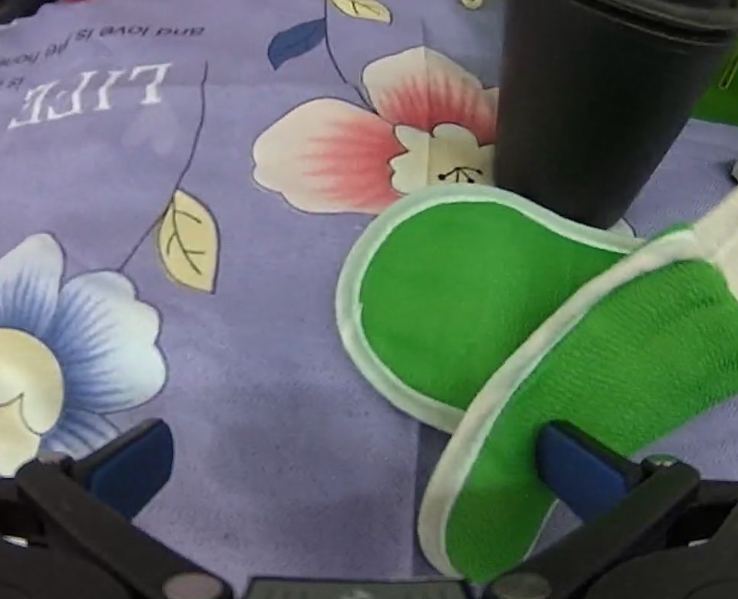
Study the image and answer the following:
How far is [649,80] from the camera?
0.146m

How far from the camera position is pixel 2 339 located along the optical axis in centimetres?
18.3

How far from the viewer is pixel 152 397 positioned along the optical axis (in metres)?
0.173

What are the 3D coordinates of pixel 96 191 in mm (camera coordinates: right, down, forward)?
(-122, -48, 227)

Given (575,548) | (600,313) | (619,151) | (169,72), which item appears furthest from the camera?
(169,72)

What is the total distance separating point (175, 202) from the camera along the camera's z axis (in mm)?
222

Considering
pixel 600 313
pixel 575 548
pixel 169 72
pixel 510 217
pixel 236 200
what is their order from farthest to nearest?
pixel 169 72, pixel 236 200, pixel 510 217, pixel 600 313, pixel 575 548

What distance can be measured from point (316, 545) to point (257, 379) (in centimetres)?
5.7

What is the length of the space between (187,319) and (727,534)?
6.80 inches

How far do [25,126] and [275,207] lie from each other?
167 millimetres

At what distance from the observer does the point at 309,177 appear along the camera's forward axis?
0.228 m

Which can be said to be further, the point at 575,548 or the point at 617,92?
the point at 617,92

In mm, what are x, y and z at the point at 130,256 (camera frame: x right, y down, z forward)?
(-93, -16, 205)

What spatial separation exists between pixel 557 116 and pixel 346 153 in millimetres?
96

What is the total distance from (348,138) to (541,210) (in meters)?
0.092

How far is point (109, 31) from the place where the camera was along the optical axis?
0.299 m

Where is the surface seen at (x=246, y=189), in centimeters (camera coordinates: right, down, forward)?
(-5.0, -4.6, 22.5)

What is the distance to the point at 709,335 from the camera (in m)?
0.131

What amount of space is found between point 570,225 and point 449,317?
0.063 metres

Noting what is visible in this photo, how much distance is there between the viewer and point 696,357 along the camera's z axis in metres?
0.133

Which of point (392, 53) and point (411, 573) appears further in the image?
point (392, 53)

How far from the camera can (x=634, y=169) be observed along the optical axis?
187mm

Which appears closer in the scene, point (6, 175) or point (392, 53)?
point (6, 175)
